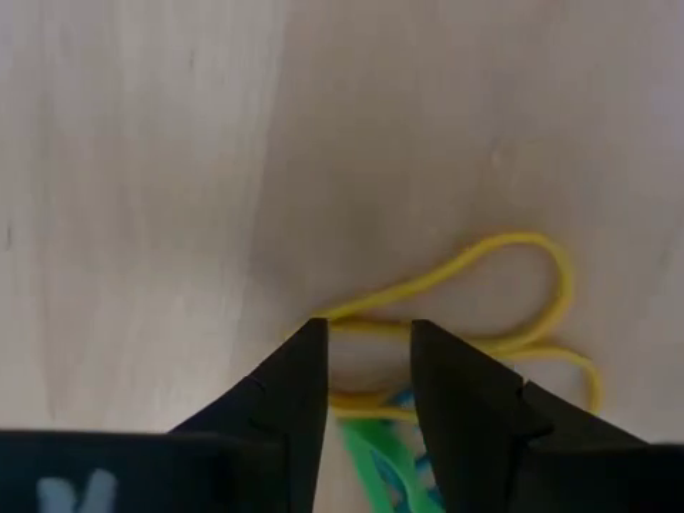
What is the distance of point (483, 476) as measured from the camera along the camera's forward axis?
0.227ft

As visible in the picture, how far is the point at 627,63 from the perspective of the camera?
0.095 m

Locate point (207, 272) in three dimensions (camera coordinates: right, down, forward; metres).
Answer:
(-0.032, 0.004, 0.107)

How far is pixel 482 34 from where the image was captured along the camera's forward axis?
0.301ft

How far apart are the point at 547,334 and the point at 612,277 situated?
0.064ft

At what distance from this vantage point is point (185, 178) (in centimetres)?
9.9

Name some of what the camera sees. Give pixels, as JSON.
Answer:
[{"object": "small yellow-and-green rubber bands", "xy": [517, 339]}]

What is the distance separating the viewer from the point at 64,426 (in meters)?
0.122

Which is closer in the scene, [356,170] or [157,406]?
[356,170]

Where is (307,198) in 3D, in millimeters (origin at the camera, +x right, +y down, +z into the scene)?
(-8, -13, 102)

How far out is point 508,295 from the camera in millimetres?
112

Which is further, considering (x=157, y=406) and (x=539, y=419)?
(x=157, y=406)

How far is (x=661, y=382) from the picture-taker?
0.402 ft

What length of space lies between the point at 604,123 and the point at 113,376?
130mm

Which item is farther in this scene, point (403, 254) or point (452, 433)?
point (403, 254)

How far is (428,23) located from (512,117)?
0.026 meters

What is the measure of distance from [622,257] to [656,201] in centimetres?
1.4

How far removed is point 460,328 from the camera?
0.114 meters
